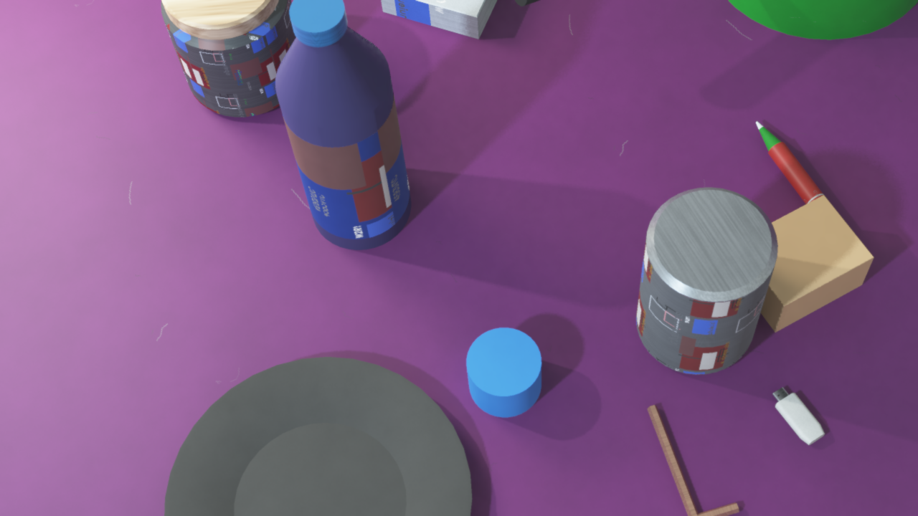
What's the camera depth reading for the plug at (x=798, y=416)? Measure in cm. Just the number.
85.8
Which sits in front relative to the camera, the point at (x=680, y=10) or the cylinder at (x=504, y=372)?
cylinder at (x=504, y=372)
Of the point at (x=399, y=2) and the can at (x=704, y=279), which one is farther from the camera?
point at (x=399, y=2)
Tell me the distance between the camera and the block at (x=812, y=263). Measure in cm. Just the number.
87.2
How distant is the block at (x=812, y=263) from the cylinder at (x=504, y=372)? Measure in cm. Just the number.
20.2
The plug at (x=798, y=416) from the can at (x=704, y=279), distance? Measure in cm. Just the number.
12.8
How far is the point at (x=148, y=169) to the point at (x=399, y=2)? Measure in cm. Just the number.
21.2
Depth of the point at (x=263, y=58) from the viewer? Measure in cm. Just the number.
93.7
